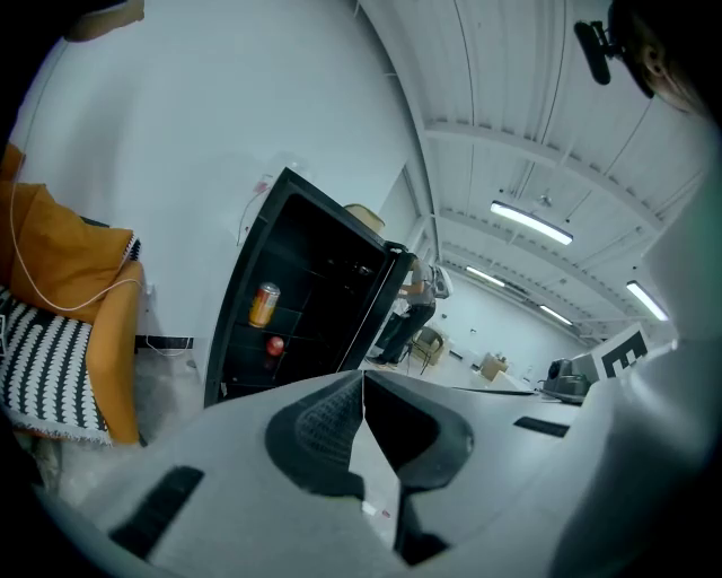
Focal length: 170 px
Compute the depth of the spot at pixel (394,352) in camera coordinates. A rough figure will do. Answer in a sentence.

Measured from the camera, the spot at pixel (394,352) is 219 centimeters away.

What's the range from the camera to the spot at pixel (496,385)? A rough figure will do. Answer in a sentence.

Measured from the camera, the spot at pixel (496,385) is 238 centimeters away.

i need the depth for the spot at pixel (454,378)
A rough figure will do. Answer in a sentence.

Seen from the camera, the spot at pixel (454,378) lies at a depth of 284 centimeters.

Which object has the greater depth, the spot at pixel (402,164) or the spot at pixel (275,299)? Answer in a sentence.

Between the spot at pixel (402,164) and the spot at pixel (275,299), the more distant from the lens is the spot at pixel (402,164).

whats closer to the camera the spot at pixel (389,221) or the spot at pixel (271,180)
Answer in a sentence.

Of the two, the spot at pixel (389,221) and the spot at pixel (271,180), the one nearest the camera is the spot at pixel (271,180).

Please give distance of the spot at pixel (454,378) from the spot at pixel (394,352). A rough figure will do. Answer in a sentence.

distance from the spot at pixel (454,378) to the spot at pixel (394,352) is roughly 175 centimeters

